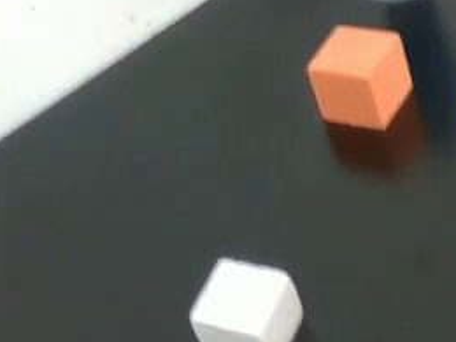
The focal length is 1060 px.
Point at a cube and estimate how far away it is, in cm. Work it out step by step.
Location: (246, 318)
Opposite edges: (199, 298), (297, 331)
Size in pixels = √((297 - 199)² + (331 - 298)²) = 103 px
Actual size ≈ 4.4 cm
Distance from the camera = focal length × actual size / size in pixels = 1060 × 4.4 / 103 = 45.3 cm
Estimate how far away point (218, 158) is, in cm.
56.2
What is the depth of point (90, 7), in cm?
64.4
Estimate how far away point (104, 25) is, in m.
0.655
